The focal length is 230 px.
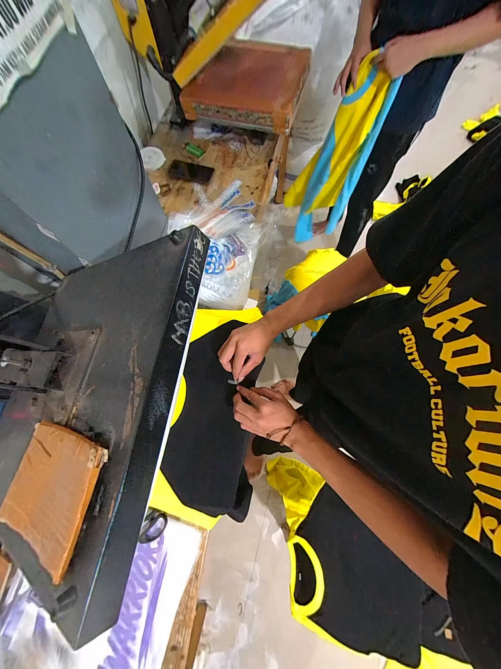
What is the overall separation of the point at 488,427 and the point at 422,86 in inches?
40.12

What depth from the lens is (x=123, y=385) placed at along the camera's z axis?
25.8 centimetres

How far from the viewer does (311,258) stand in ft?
3.288

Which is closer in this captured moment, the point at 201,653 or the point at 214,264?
the point at 214,264

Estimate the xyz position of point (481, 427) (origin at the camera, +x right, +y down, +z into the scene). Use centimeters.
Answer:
(18.4, 7.4, 18.5)

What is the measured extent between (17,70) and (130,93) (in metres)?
0.810

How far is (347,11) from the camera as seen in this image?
0.805m

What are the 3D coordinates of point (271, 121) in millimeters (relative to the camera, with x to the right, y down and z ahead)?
(69, -682, 747)

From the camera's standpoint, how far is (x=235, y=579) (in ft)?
3.480

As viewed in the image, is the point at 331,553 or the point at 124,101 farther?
the point at 124,101

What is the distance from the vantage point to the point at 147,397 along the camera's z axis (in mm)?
233

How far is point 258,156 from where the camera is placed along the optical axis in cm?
85.2

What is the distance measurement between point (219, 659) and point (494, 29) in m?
2.277

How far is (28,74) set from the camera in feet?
1.124

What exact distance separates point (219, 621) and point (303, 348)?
1.279 meters

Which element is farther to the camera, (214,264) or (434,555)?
(214,264)

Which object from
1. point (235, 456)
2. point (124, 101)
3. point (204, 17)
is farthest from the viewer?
point (204, 17)

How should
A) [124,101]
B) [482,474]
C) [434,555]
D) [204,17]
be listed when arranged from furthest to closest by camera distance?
[204,17] → [124,101] → [434,555] → [482,474]

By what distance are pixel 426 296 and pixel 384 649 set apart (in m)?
0.966

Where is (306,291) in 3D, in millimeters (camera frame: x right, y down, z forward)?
(110, -84, 457)

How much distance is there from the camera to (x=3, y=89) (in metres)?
0.318

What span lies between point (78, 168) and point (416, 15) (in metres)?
0.935

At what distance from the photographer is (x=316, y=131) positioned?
1.275m
